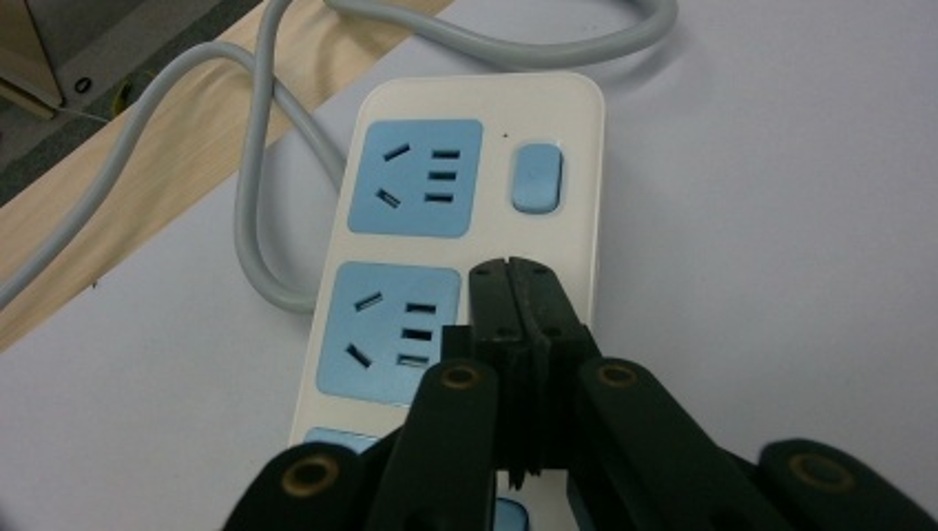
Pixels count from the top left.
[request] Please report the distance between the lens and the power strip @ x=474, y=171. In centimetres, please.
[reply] 12.6 cm
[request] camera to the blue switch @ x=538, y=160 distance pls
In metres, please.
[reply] 0.121 m
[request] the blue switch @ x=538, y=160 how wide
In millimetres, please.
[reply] 12 mm
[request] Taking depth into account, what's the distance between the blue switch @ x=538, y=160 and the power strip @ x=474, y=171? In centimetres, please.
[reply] 1.7 cm
